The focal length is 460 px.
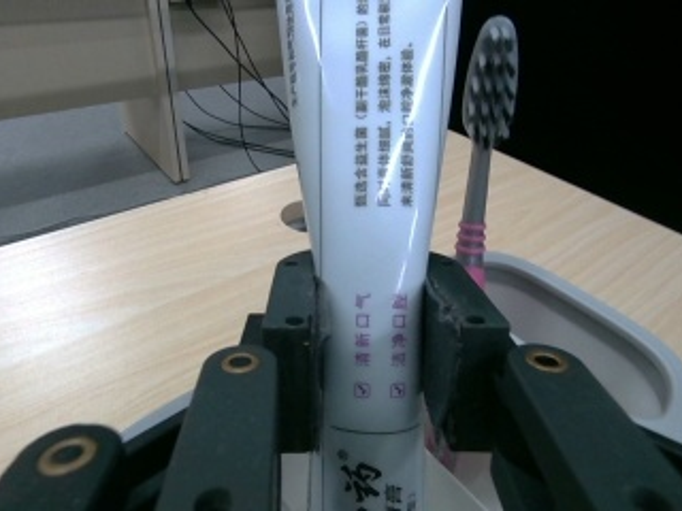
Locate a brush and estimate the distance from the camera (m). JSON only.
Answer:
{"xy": [484, 137], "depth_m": 0.125}

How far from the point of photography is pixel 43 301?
0.28 metres

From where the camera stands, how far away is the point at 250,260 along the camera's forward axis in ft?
1.07

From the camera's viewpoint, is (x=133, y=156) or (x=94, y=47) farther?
(x=133, y=156)

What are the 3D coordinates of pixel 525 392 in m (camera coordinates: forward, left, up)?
(0.065, -0.025, -0.019)

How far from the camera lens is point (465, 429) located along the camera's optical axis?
0.08m

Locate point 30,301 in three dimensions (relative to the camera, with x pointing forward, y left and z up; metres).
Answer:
(0.278, 0.191, -0.028)

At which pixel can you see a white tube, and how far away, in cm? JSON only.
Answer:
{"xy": [369, 192], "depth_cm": 8.5}

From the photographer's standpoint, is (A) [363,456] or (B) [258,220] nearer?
(A) [363,456]

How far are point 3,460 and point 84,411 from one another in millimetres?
36

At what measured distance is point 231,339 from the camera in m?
0.27

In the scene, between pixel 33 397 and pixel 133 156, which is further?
pixel 133 156

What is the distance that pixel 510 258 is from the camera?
158 millimetres

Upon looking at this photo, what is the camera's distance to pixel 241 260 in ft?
1.07

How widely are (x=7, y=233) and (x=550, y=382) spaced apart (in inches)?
64.80

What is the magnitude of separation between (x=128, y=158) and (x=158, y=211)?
1.60 metres

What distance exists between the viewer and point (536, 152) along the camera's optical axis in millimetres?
915

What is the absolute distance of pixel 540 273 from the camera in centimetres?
15.4

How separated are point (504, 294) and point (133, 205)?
1559mm
